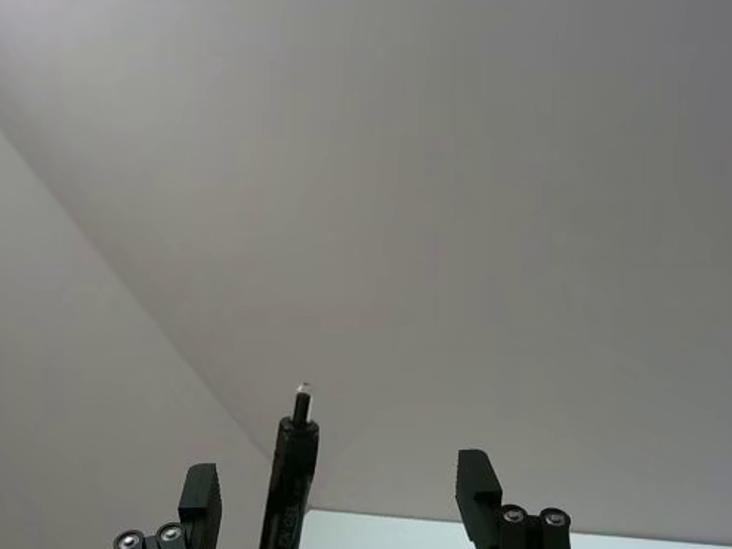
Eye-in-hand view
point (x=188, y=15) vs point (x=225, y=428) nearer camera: point (x=188, y=15)
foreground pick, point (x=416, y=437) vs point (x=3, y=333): point (x=416, y=437)
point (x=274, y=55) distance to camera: 16.1 inches
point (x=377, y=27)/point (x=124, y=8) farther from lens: point (x=124, y=8)
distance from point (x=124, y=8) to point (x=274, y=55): 6.7 inches
